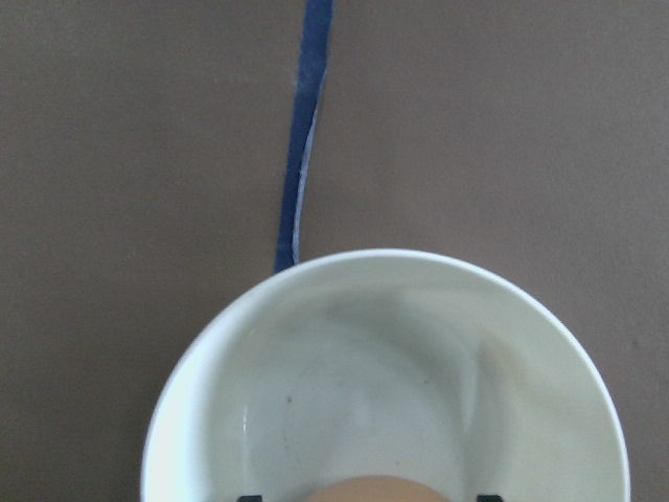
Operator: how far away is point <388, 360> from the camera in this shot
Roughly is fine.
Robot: approx. 164 millimetres
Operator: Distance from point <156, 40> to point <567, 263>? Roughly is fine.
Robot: approx. 162 millimetres
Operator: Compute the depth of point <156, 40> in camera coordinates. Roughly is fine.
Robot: approx. 170 millimetres
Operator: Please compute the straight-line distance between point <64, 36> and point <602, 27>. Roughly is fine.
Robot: approx. 188 millimetres
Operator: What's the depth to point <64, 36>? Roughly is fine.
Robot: approx. 171 millimetres
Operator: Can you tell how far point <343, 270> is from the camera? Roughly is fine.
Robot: approx. 153 millimetres
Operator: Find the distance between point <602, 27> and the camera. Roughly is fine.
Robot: approx. 167 millimetres
